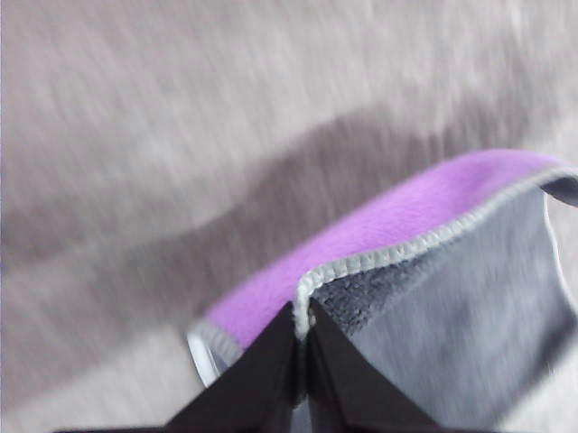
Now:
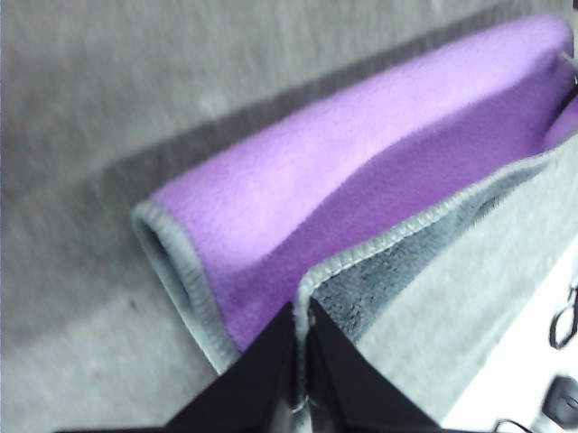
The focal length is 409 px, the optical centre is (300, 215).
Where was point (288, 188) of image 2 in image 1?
hidden
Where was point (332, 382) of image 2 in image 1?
on the gripper
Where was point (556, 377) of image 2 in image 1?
out of view
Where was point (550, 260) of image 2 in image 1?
out of view
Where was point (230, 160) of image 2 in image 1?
hidden
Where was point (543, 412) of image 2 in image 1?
out of view
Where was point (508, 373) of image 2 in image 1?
out of view
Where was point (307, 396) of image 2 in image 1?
on the gripper
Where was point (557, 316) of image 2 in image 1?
out of view
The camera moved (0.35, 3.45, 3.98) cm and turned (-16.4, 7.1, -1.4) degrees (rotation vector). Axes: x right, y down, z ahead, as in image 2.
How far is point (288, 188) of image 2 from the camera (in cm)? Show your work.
In image 1: hidden, so can't triangulate
Estimated depth: about 13.7 cm
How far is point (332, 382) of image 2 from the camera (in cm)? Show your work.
In image 1: it moves with the camera, so can't triangulate
Estimated depth: about 7.9 cm
